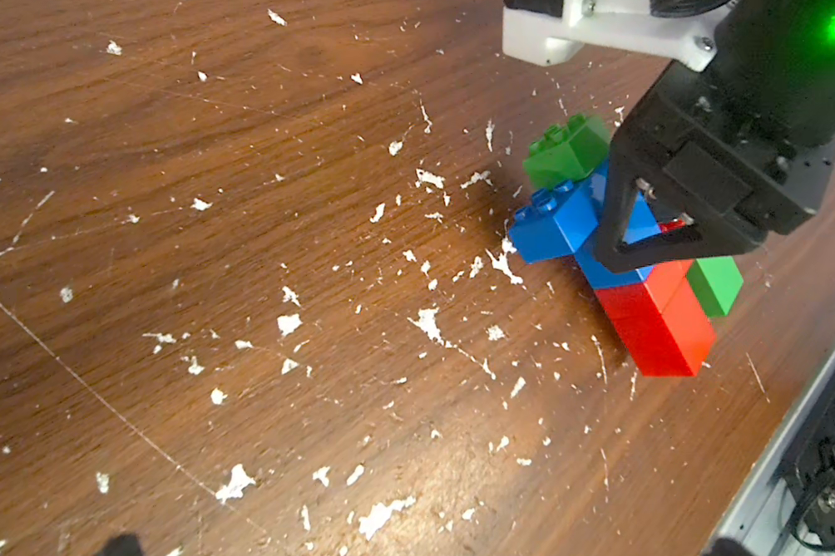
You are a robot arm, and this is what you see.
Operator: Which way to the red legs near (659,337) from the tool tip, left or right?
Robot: right
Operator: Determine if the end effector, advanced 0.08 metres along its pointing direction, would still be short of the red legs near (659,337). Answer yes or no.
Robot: Yes.
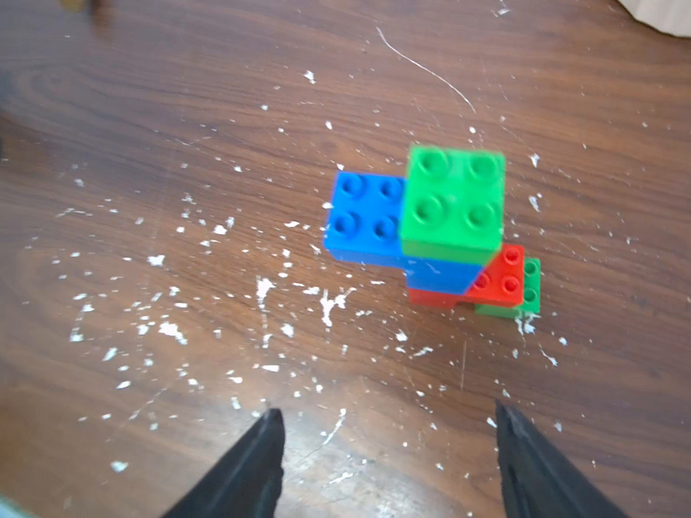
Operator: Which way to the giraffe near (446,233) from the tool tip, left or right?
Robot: right
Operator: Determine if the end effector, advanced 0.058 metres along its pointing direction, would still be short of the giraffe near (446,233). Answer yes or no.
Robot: No.
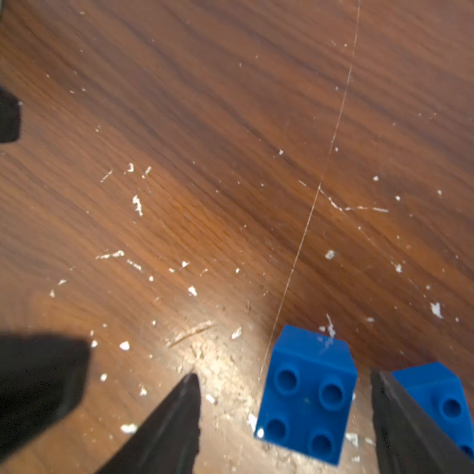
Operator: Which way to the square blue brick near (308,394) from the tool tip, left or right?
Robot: right
